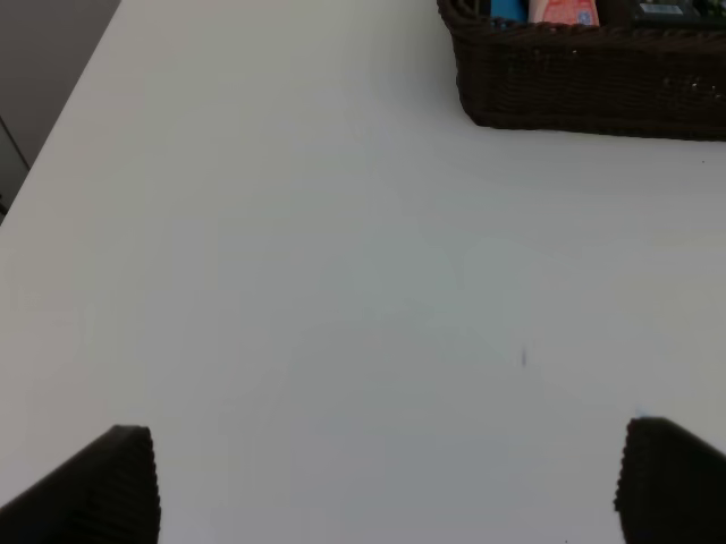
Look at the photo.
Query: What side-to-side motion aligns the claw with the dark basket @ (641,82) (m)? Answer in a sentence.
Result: In the left-right direction, the dark basket @ (641,82) is displaced from the claw by 0.179 m to the right.
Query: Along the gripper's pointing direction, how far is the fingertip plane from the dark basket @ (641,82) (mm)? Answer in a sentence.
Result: Only counting the approach direction, the dark basket @ (641,82) is forward of the fingertip plane by 372 mm.
